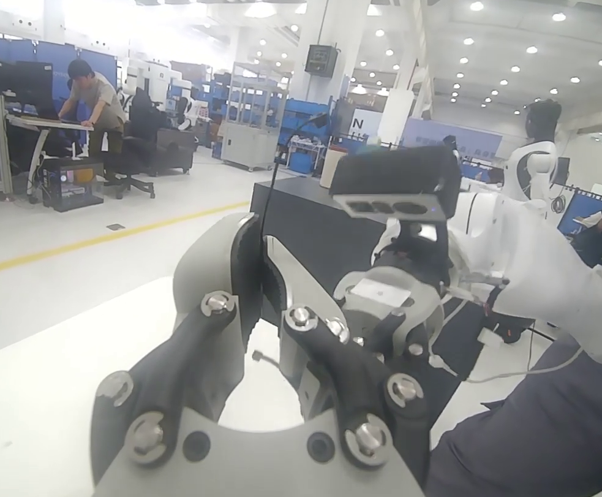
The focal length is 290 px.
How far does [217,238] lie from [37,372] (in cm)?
54.0

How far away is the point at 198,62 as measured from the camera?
18.186 ft

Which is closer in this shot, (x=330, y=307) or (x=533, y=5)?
(x=330, y=307)

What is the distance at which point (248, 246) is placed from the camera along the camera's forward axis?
0.380 feet

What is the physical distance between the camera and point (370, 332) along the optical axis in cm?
19.6

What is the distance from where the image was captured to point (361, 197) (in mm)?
176

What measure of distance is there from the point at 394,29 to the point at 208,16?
12.368ft

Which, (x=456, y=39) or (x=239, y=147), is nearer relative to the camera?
(x=239, y=147)

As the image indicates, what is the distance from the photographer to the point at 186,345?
0.075 metres

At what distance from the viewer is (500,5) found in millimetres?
5145

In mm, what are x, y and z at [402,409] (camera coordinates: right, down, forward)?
(24, 38, 72)

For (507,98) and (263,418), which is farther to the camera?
(507,98)

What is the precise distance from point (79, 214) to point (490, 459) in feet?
9.898

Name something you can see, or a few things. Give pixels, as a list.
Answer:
- thin black strap (270, 190)

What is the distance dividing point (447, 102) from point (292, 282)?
25.465 feet

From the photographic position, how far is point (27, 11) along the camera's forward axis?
340.4 cm

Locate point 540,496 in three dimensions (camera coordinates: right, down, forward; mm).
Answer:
(463, 476, 565)

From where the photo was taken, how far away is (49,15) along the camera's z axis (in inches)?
133.45
